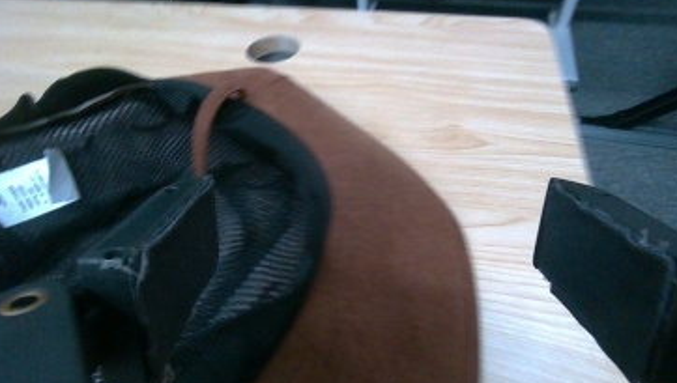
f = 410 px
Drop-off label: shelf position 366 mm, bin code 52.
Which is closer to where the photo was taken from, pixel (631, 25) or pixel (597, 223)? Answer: Pixel (597, 223).
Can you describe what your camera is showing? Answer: A hat with a dark mesh lining lies upside down on a light wood-grain table, with dark gripper fingers in the foreground.
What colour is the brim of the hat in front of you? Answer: The brim is brown.
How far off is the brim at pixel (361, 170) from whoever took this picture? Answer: About 10.0 inches.
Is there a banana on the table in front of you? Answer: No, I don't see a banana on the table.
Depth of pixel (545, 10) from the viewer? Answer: About 63.1 inches.
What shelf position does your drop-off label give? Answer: 366 mm
